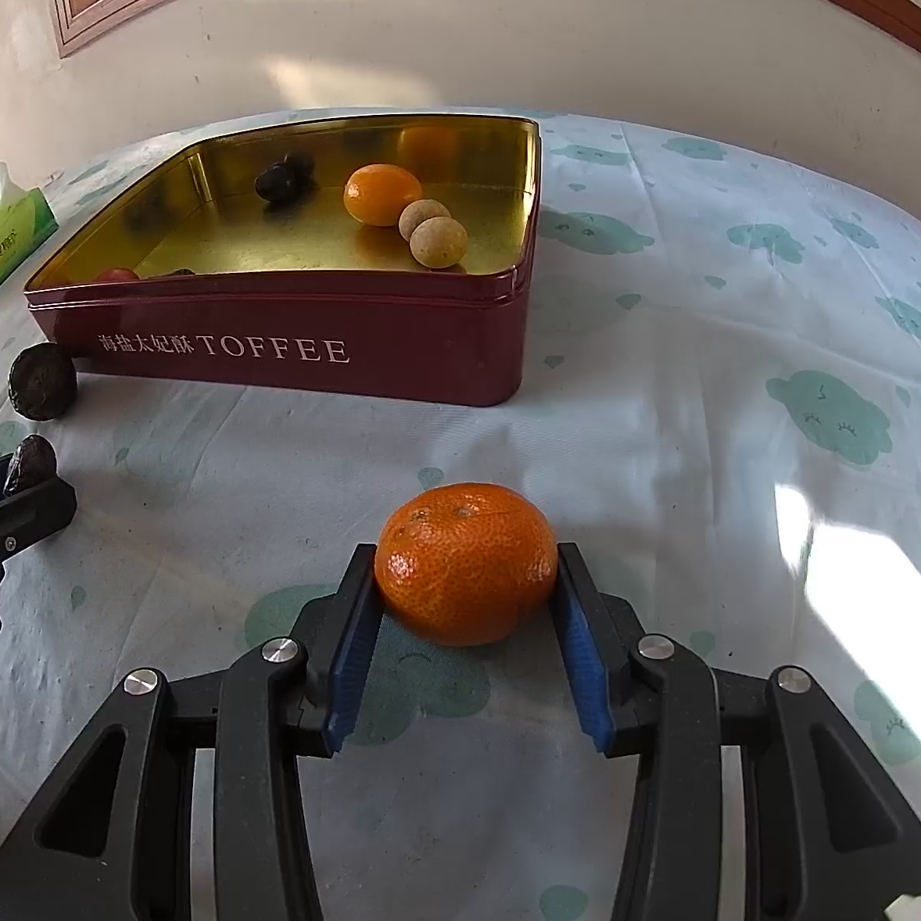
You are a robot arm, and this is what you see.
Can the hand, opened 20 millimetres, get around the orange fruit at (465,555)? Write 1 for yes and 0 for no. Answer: 0
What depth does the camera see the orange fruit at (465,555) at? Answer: 0.096 metres
